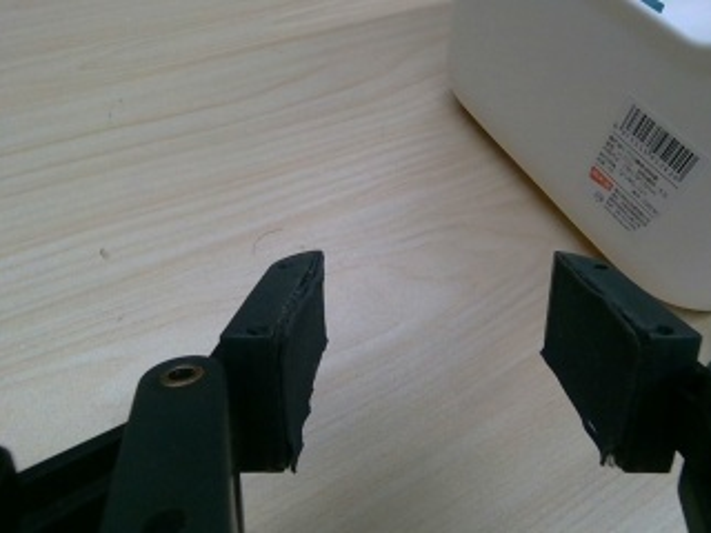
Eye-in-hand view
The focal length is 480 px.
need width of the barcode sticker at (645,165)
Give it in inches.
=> The barcode sticker at (645,165) measures 1.1 inches across.
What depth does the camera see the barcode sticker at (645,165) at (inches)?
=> The distance from the camera to the barcode sticker at (645,165) is 5.6 inches.
